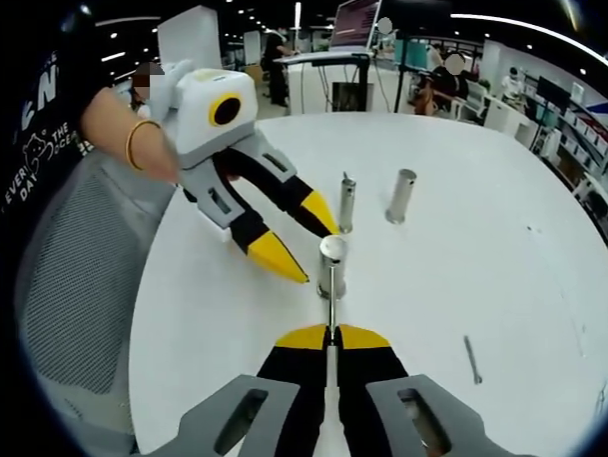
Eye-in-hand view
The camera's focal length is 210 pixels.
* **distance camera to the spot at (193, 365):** 142 millimeters
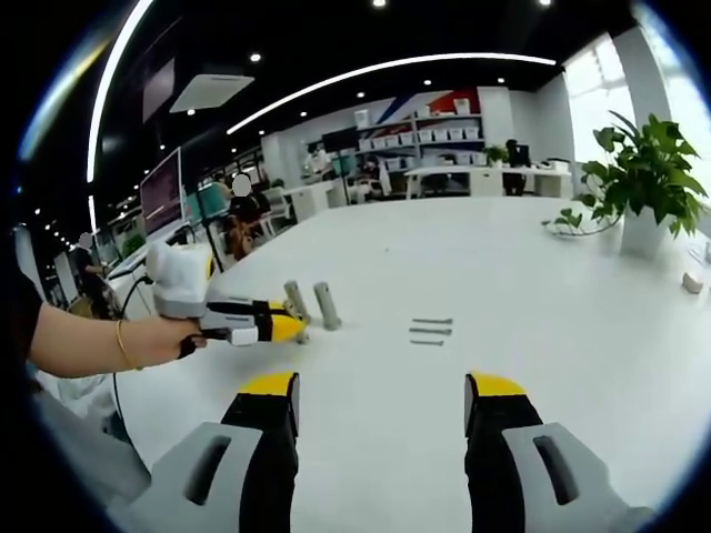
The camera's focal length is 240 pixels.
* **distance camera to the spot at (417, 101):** 4404 millimeters
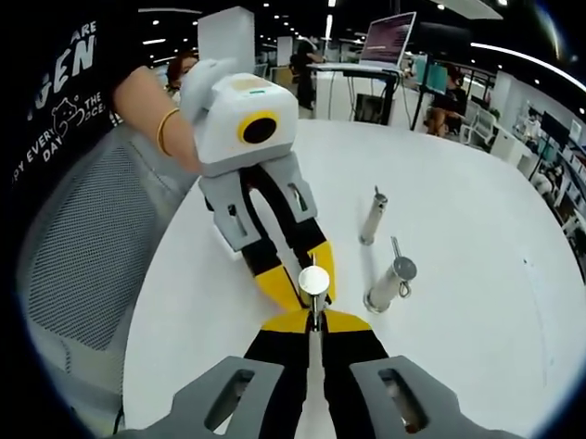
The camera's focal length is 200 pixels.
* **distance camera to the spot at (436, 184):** 290 millimeters
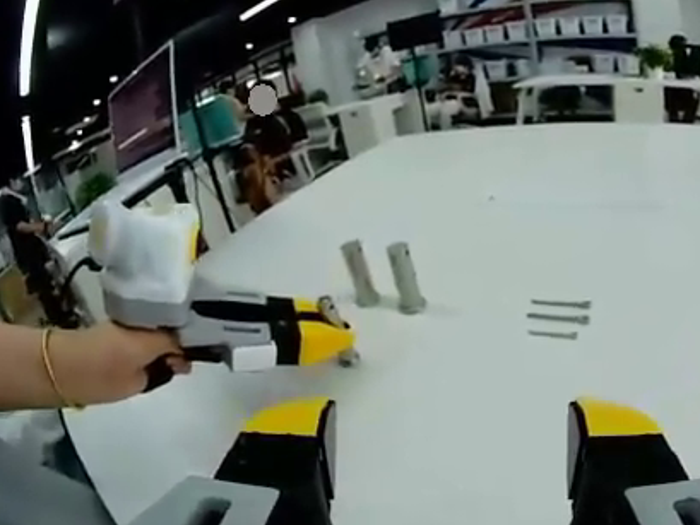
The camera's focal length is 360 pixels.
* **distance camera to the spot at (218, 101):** 1715 millimeters
